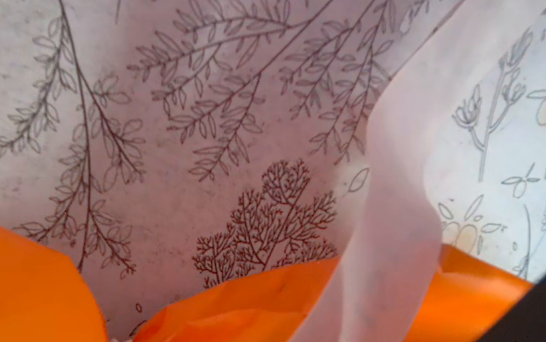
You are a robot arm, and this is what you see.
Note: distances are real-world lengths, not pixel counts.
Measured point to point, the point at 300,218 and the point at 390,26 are 6.2 cm apart.
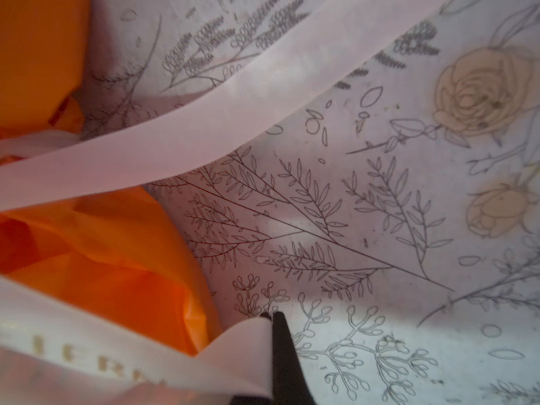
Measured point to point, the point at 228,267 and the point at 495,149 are 12.1 cm apart.
